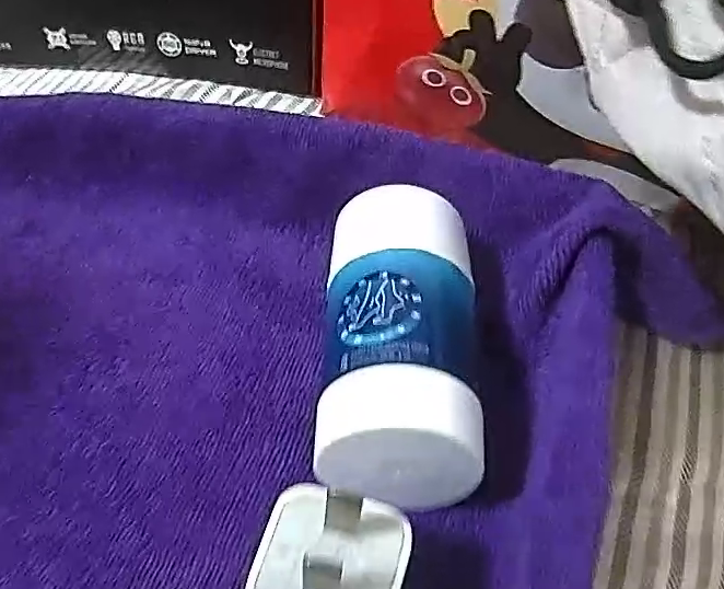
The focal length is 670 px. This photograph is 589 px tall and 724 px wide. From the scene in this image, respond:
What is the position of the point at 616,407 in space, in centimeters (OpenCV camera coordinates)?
(7.3, 2.9, 18.2)

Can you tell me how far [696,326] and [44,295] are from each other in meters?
0.20

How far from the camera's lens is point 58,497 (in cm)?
14.4

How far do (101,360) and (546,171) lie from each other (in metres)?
0.13

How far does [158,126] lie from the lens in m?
0.20

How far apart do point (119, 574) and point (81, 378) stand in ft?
0.19

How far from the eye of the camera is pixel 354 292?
5.98 inches

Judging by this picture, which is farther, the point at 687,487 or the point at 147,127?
the point at 147,127

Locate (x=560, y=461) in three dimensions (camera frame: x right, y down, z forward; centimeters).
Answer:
(4.1, 3.2, 13.0)

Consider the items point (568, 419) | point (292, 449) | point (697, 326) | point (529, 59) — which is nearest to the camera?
point (568, 419)

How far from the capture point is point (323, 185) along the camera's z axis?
20.0 centimetres

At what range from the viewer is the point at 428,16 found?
219 mm

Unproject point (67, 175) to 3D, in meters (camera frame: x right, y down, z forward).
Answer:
(-0.099, -0.046, 0.217)

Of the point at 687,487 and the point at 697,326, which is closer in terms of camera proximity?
the point at 687,487

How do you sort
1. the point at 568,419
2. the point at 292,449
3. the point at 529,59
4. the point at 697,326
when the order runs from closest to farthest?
the point at 568,419 < the point at 292,449 < the point at 697,326 < the point at 529,59

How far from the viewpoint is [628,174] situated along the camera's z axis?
232mm

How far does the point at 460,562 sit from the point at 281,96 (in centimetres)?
21.2

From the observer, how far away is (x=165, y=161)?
209 millimetres

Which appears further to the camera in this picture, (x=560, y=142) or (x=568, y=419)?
(x=560, y=142)

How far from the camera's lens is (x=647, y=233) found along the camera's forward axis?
170 mm

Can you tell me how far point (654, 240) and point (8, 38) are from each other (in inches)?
12.09

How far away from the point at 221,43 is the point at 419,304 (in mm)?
186

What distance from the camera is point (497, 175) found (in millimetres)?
186
